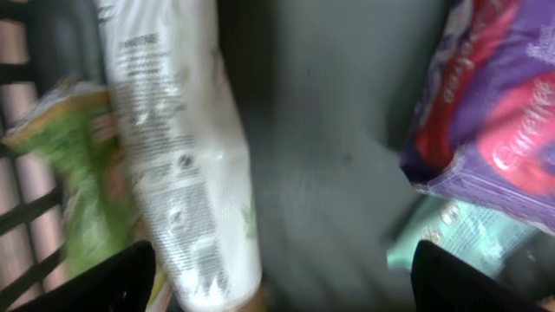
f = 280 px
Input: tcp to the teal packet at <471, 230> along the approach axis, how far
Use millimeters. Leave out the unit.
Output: 68
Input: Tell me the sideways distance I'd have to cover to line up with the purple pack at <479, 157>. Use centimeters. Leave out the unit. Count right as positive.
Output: 8.5
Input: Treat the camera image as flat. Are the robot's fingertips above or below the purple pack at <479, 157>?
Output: below
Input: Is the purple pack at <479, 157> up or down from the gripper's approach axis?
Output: up
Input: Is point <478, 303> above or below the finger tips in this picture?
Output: below
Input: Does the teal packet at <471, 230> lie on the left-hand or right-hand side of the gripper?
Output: right
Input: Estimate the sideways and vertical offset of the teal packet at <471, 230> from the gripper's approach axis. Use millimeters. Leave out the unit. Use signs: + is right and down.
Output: (123, 48)
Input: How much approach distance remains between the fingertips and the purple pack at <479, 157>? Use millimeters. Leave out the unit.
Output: 35
